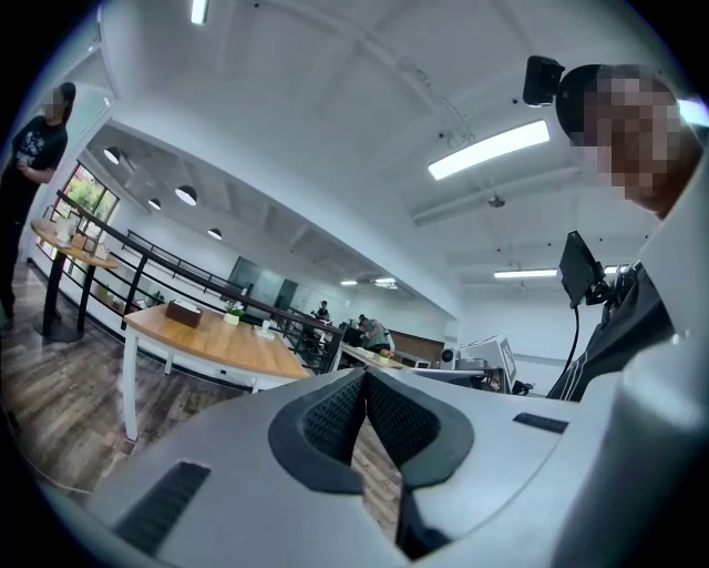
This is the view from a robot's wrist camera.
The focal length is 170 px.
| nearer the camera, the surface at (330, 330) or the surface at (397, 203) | surface at (330, 330) |
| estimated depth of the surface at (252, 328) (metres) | 1.51 |
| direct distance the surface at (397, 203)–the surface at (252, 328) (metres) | 3.44 |
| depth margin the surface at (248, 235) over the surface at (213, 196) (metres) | 1.68 |
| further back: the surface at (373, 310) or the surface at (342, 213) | surface at (373, 310) |
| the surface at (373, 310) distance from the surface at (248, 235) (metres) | 6.53 |
